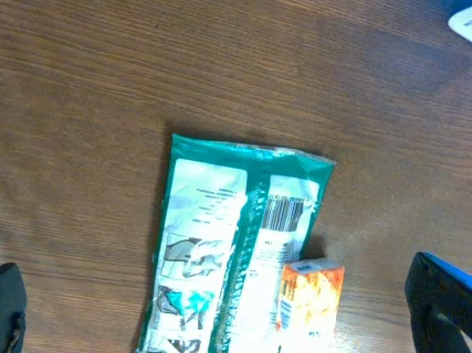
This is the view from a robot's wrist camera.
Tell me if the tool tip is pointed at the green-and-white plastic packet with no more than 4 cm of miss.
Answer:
no
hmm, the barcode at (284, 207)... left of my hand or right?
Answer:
right
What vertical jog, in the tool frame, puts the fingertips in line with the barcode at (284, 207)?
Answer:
10.2 cm down
